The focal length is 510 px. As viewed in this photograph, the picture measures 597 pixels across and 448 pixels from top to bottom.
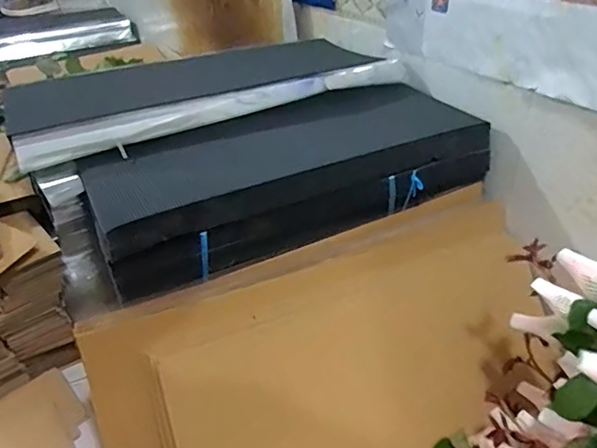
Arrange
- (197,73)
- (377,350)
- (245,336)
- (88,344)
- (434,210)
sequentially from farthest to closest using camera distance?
(197,73) → (434,210) → (377,350) → (245,336) → (88,344)

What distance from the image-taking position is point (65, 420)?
0.687 m

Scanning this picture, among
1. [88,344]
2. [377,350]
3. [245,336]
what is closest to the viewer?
[88,344]

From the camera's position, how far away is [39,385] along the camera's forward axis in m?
0.720

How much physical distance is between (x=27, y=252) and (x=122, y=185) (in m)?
0.162

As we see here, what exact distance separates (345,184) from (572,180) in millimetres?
294

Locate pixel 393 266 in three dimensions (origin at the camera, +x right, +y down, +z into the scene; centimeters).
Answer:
(12.9, 5.8, 70.3)

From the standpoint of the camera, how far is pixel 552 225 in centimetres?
78.1

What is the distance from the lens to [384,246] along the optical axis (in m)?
0.704

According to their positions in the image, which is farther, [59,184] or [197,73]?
[197,73]

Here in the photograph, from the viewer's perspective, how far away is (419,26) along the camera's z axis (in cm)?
82.1

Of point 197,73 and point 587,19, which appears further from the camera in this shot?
point 197,73

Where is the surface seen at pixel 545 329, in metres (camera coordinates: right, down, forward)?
(0.270, 0.115, 0.575)

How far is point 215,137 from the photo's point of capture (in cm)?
69.3

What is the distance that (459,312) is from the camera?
73.4cm

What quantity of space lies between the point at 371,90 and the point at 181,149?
0.338 meters

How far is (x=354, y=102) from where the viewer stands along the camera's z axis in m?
0.794

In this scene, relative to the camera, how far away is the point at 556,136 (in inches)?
26.72

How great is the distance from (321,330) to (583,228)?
0.371m

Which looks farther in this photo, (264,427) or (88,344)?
(264,427)

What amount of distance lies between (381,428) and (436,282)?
0.211 m

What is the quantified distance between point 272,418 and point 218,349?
11.7cm

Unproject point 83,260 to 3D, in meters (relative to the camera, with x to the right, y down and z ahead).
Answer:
(-0.324, 0.055, 0.757)
